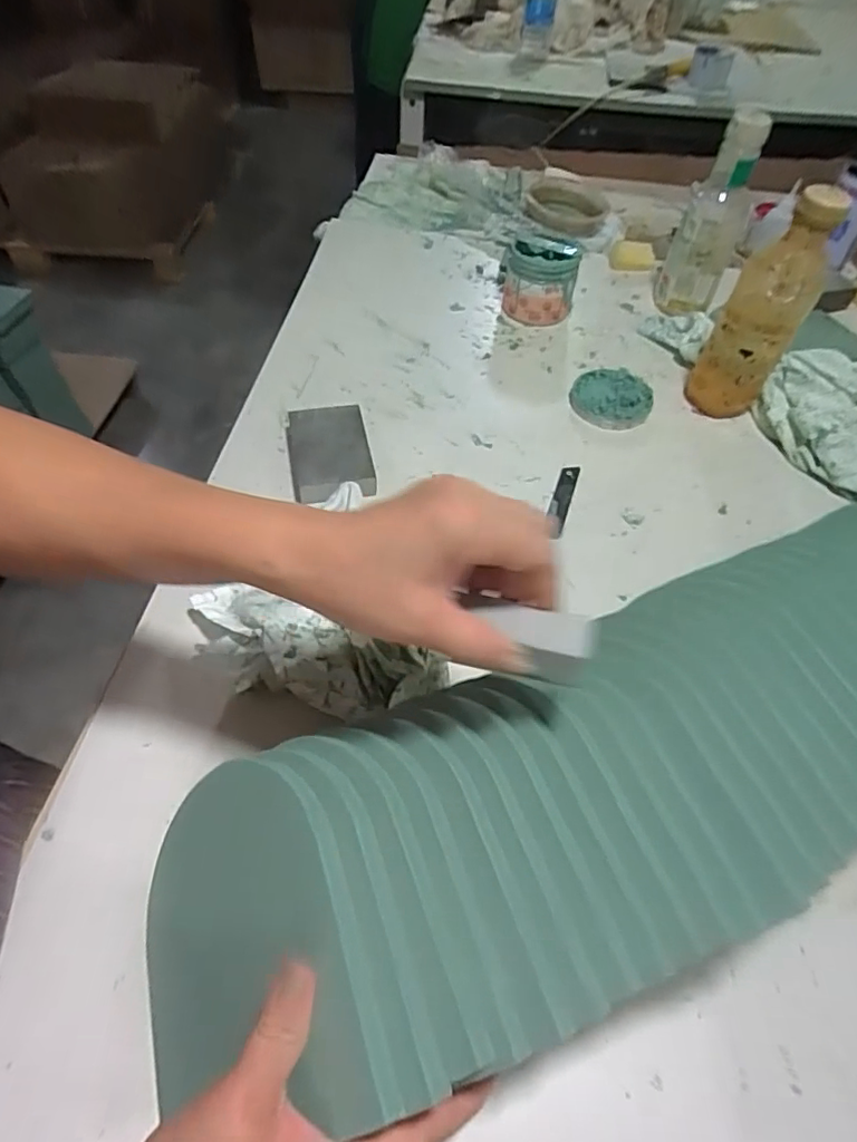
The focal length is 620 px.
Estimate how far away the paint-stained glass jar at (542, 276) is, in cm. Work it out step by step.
Opposite edges: (540, 235), (540, 327)
Real size ≈ 10.9 cm
Size in pixels = 327 − 235 = 92 px
Depth = focal length × real size ÷ size in pixels = 620 × 10.9 ÷ 92 = 73.5 cm
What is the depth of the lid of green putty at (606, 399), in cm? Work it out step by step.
Opposite edges: (568, 399), (653, 399)
Real size ≈ 9.0 cm
Size in pixels = 653 − 568 = 85 px
Depth = focal length × real size ÷ size in pixels = 620 × 9.0 ÷ 85 = 65.6 cm
